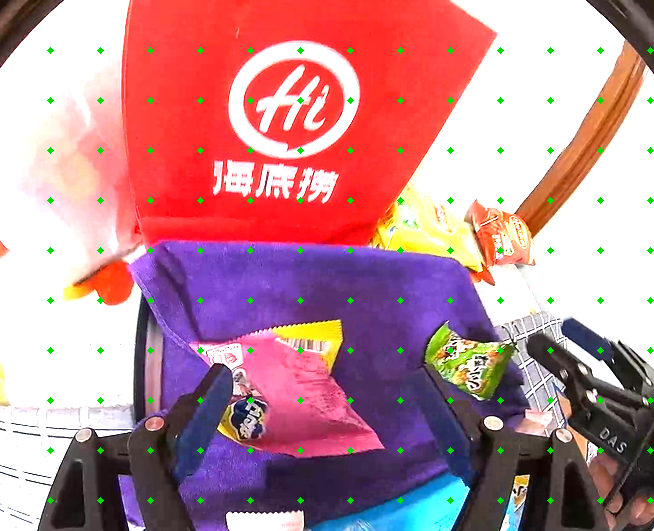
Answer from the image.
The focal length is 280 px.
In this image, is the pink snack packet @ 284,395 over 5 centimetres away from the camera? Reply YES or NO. YES
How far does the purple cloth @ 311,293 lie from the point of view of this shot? 24.4 centimetres
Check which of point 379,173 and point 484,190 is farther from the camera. Point 484,190
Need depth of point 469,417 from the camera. 6.7 centimetres
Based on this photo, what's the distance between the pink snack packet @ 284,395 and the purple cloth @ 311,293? 12.4 centimetres
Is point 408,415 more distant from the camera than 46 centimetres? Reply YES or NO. NO
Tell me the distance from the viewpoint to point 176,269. 19.4 centimetres
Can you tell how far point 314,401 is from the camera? 13.2 centimetres
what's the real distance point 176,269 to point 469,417 21.2 centimetres
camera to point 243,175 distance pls 18.9 centimetres
